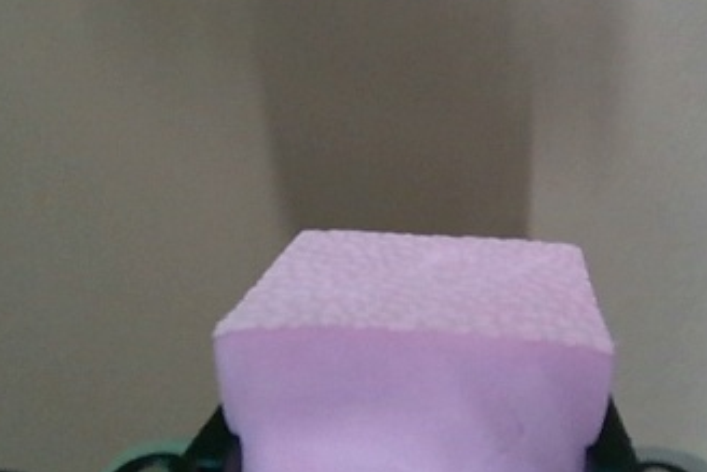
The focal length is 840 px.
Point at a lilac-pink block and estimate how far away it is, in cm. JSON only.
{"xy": [417, 380], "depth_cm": 12.2}
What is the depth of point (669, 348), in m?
0.23
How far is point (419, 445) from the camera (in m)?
0.12
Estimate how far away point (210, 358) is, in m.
0.25
